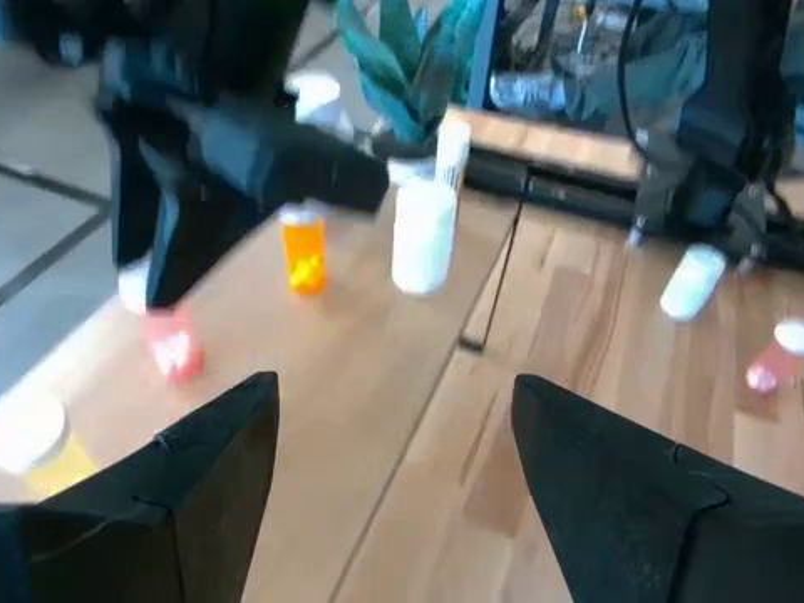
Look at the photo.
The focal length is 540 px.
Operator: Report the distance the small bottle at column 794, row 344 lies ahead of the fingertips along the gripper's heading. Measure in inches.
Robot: 10.9 inches.
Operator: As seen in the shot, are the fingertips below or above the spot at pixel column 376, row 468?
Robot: Above.
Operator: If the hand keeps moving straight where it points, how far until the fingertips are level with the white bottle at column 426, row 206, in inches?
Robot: 7.6 inches.
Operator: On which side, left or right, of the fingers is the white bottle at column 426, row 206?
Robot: Right.
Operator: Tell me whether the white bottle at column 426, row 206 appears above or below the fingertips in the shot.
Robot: Above.
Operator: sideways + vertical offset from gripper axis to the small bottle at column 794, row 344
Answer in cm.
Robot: Right 32.0 centimetres and down 11.0 centimetres.
